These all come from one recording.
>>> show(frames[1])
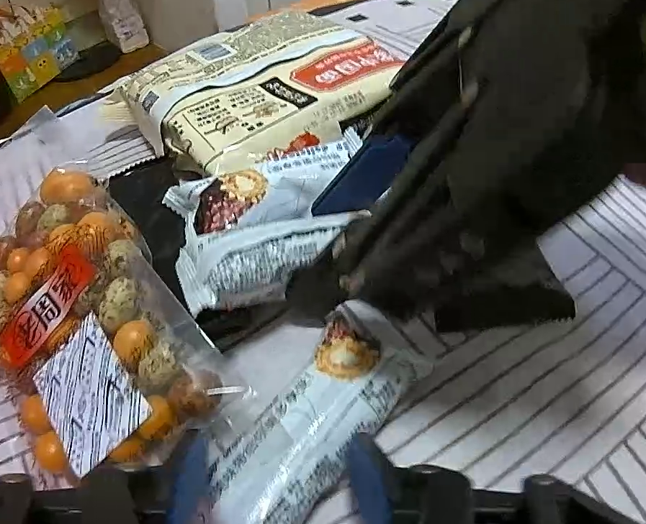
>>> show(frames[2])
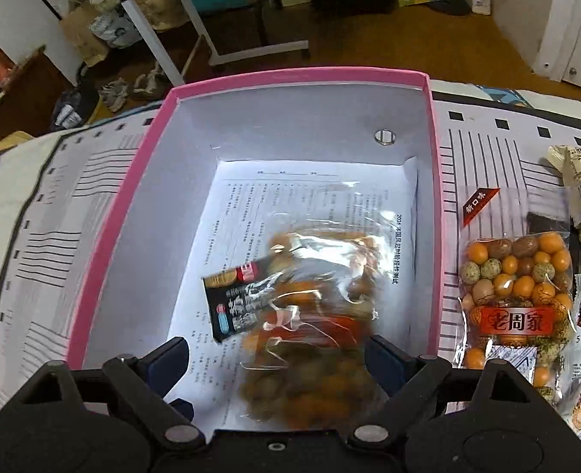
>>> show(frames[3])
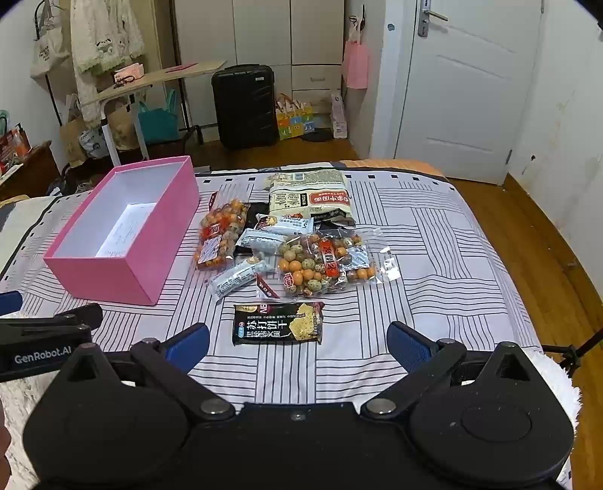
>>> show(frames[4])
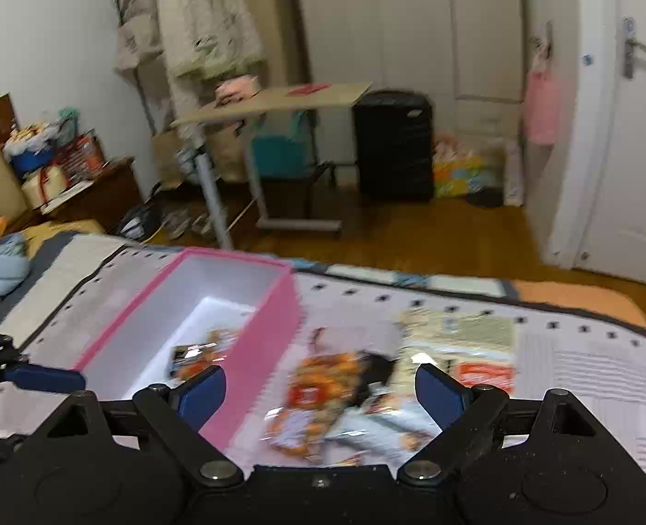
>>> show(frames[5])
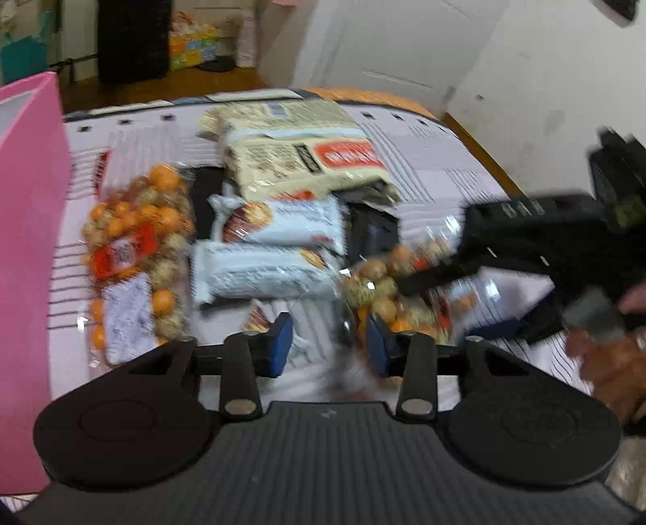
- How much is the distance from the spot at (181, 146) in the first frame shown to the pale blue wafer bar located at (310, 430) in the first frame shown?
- About 155 millimeters.
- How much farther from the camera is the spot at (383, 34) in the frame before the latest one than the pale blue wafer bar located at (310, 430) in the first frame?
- 1159 millimeters.
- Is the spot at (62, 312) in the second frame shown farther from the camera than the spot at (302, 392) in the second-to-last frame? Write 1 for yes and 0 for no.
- 0
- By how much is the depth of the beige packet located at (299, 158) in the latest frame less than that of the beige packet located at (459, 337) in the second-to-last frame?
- 162 millimeters.
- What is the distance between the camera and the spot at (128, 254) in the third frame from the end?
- About 332 millimeters.
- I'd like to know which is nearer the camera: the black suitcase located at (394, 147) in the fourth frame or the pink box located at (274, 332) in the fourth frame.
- The pink box.
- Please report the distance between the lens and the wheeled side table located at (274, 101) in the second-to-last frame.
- About 951 millimeters.
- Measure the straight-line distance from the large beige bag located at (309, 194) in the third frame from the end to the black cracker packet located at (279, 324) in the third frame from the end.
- About 244 millimeters.
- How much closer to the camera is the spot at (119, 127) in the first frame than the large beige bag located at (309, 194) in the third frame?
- 161 millimeters.
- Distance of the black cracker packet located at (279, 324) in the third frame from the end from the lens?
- About 366 millimeters.
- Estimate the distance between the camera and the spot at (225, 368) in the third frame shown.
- About 338 millimeters.
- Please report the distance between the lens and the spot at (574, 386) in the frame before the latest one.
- About 338 millimeters.
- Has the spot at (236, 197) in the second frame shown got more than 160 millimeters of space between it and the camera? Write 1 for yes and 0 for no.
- 1
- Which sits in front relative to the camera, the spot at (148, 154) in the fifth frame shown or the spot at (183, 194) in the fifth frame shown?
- The spot at (183, 194) in the fifth frame shown.
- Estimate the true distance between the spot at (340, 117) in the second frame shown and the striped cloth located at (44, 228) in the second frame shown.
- About 421 millimeters.
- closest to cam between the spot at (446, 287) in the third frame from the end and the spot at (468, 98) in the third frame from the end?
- The spot at (446, 287) in the third frame from the end.
